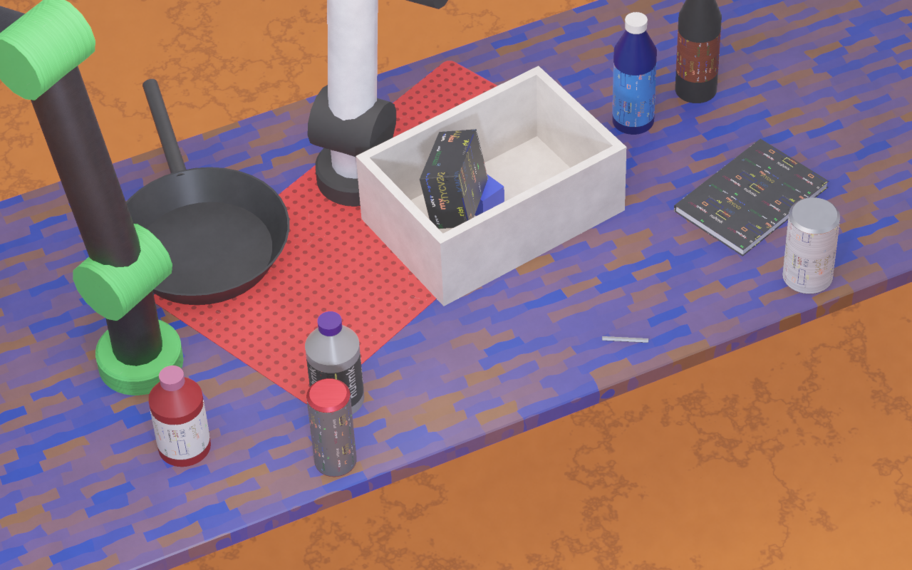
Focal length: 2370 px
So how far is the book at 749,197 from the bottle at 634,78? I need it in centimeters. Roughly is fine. About 23cm
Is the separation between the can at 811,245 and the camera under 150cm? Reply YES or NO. NO
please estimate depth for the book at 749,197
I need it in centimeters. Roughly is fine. About 323cm
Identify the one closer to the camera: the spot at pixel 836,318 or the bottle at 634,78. The bottle at 634,78
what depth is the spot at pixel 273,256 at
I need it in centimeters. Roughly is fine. About 318cm
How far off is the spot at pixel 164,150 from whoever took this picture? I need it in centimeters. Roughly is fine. About 328cm
